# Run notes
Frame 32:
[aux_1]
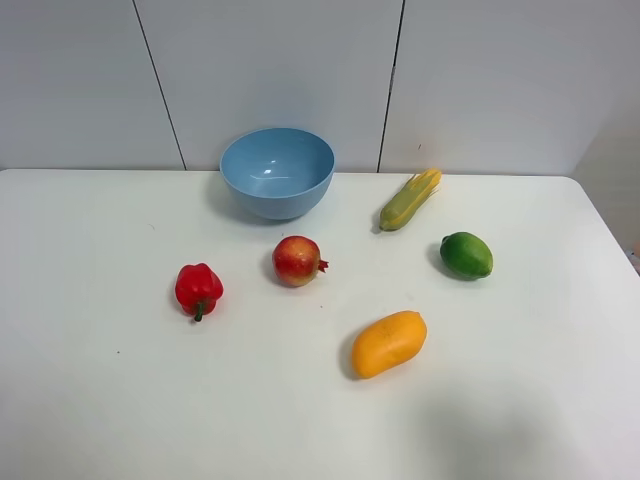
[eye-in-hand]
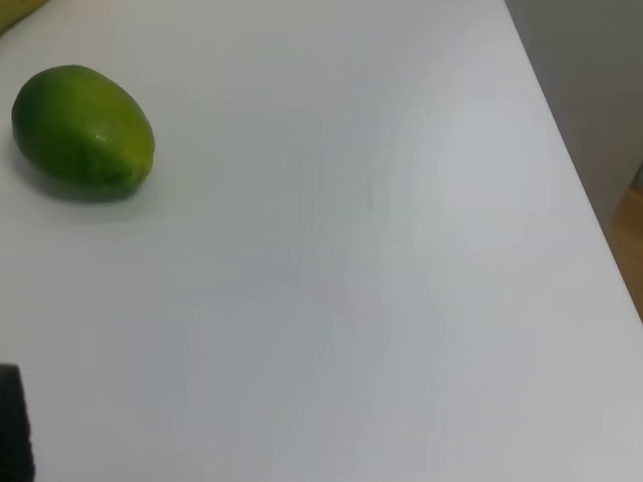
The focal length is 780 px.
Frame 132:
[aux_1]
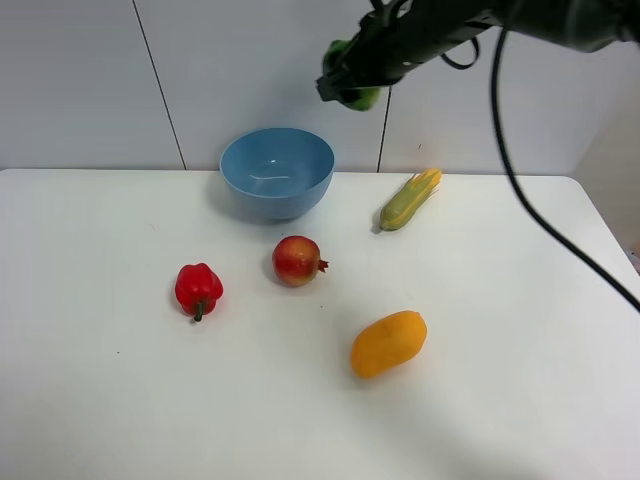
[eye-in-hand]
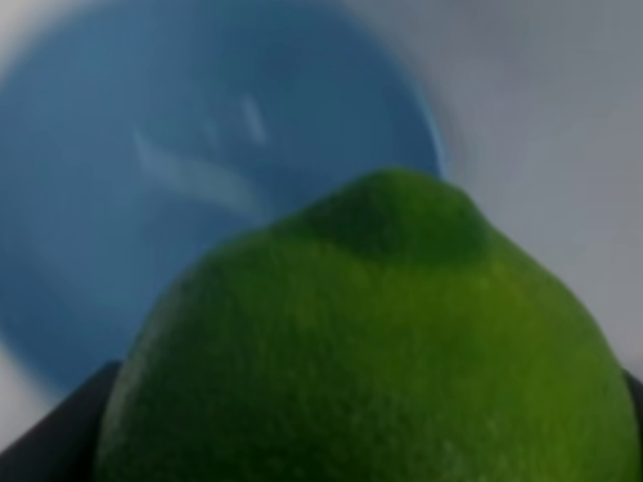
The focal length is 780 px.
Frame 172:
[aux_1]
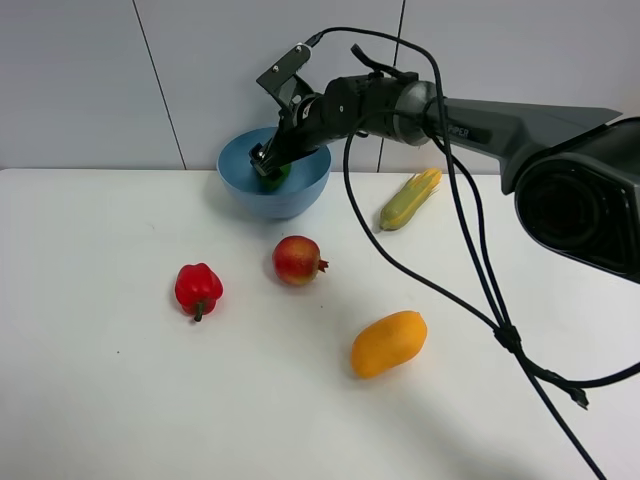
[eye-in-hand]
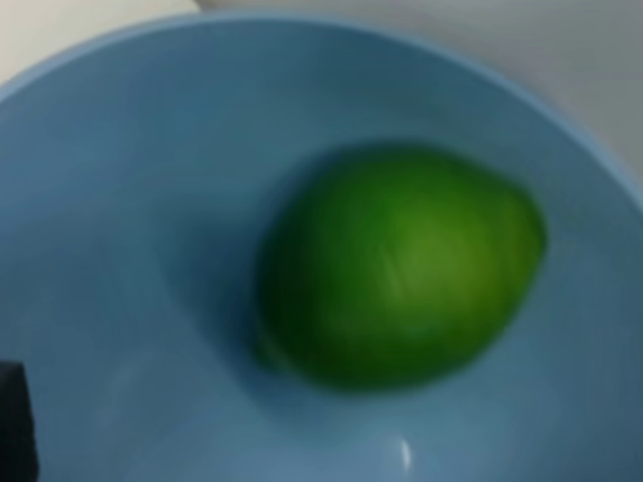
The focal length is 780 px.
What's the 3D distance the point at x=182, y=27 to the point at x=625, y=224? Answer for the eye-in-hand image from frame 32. ~917 mm
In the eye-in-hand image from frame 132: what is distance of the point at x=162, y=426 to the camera ~82 mm
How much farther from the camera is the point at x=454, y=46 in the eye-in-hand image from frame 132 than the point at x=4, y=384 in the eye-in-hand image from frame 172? 277 mm
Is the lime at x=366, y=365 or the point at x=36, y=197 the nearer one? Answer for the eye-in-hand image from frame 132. the lime at x=366, y=365
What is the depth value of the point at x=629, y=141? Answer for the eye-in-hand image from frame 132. ~366 mm
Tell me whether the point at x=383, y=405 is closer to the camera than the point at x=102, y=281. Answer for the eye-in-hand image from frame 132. yes
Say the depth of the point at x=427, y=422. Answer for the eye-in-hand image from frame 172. ~248 mm
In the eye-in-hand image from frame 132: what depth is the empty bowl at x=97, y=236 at ~375 mm
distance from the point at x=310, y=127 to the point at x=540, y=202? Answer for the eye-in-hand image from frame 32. ~149 mm
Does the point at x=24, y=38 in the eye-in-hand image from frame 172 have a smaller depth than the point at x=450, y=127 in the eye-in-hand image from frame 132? yes
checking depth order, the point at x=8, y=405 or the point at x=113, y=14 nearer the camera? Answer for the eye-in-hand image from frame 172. the point at x=8, y=405
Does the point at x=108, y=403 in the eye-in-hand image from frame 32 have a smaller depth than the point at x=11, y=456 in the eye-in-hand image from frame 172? no
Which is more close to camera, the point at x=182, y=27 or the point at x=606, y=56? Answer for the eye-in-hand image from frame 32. the point at x=182, y=27
